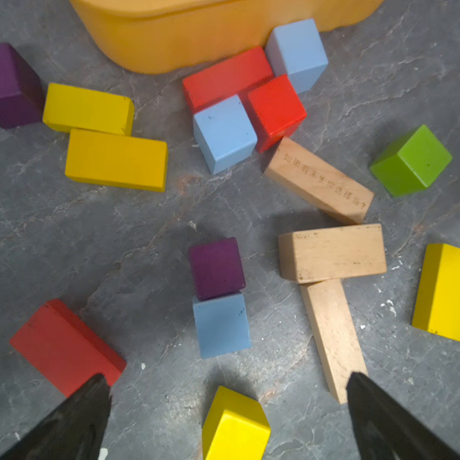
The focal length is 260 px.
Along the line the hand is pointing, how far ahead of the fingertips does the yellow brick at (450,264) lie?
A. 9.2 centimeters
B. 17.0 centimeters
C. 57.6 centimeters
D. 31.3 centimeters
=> A.
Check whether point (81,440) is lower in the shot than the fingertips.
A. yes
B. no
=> A.
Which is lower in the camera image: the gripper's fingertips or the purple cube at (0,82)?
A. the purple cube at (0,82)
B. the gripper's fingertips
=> B.
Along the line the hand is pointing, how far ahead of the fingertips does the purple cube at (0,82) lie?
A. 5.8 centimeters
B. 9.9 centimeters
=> B.
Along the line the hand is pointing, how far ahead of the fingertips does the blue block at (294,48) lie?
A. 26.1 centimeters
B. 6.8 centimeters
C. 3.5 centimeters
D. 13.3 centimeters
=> D.
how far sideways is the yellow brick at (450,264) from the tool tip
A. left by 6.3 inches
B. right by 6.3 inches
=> B.
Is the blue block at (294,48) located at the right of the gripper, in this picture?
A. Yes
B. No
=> A.
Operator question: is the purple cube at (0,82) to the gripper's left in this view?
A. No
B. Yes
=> B.
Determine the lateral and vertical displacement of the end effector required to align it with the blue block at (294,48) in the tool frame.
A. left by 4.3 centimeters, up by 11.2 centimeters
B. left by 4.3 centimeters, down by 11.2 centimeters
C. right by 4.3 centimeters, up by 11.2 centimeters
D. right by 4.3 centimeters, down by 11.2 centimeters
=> C.
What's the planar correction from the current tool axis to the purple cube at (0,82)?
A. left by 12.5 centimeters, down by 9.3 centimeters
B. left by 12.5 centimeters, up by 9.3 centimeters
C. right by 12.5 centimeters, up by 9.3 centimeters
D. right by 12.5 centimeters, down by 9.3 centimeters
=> B.
